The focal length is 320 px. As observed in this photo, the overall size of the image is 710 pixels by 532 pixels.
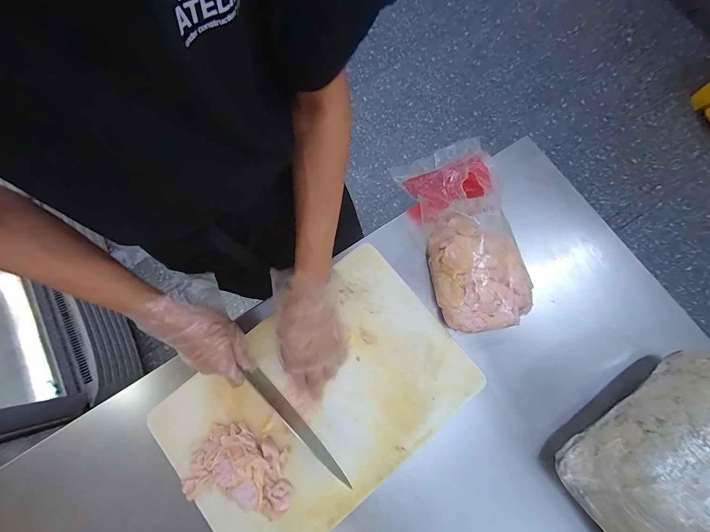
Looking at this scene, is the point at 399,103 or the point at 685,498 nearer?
the point at 685,498

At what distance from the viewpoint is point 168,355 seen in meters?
1.32

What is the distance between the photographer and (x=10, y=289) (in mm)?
1006

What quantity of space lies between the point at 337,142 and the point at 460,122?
144.2cm

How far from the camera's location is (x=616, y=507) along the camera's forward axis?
0.39 metres

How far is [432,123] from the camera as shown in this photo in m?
1.58

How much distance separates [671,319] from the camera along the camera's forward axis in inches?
20.12

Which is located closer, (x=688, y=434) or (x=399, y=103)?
(x=688, y=434)

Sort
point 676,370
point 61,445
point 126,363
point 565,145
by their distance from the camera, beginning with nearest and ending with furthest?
1. point 676,370
2. point 61,445
3. point 126,363
4. point 565,145

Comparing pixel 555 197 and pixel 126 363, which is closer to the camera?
pixel 555 197

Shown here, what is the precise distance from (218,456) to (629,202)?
1.87 meters

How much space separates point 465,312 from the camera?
486 millimetres

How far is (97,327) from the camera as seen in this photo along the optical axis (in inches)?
45.50

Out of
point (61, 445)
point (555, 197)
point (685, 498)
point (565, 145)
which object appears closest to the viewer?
point (685, 498)

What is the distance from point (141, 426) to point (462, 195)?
1.17 m

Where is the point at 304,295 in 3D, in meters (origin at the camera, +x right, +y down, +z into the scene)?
(-0.066, 0.038, 0.415)

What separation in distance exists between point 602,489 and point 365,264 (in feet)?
1.41

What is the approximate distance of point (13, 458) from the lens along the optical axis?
75.8 cm

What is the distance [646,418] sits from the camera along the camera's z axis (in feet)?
1.35

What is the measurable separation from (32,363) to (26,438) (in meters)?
0.25

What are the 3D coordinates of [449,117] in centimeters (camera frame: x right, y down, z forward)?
(46.6, -73.2, 157.5)

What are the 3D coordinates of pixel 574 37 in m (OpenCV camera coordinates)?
(1.217, -1.268, 1.775)

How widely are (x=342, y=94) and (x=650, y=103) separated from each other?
6.740ft
